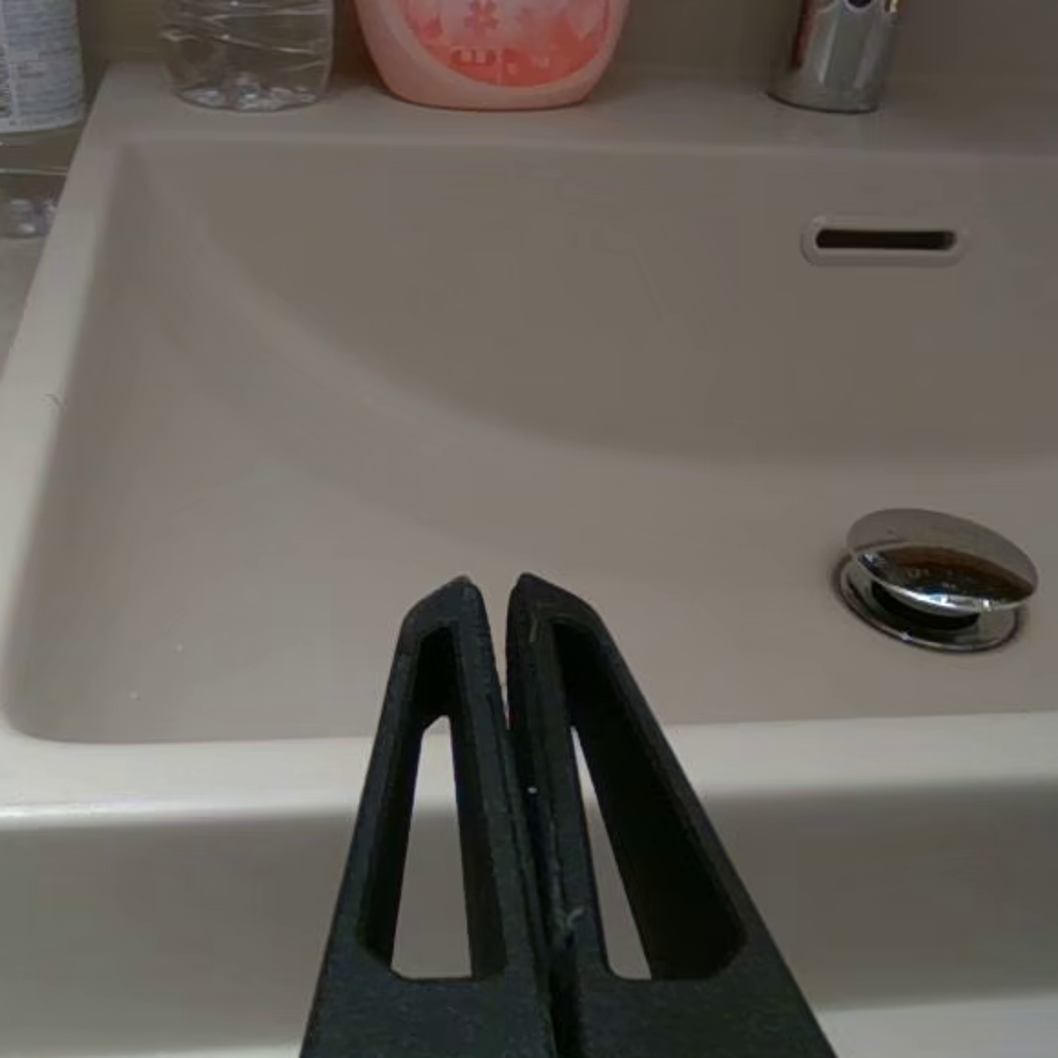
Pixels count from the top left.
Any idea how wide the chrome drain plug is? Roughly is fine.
Approximately 6 centimeters
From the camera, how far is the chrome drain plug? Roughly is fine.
Approximately 41 centimeters
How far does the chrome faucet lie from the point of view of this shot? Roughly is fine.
Approximately 48 centimeters
